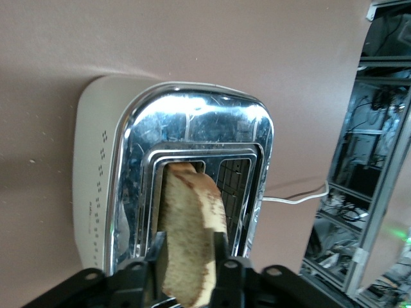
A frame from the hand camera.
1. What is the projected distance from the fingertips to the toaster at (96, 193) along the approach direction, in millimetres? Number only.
35
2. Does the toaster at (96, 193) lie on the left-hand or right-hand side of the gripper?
left
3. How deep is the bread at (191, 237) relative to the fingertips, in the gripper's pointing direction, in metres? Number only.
0.013
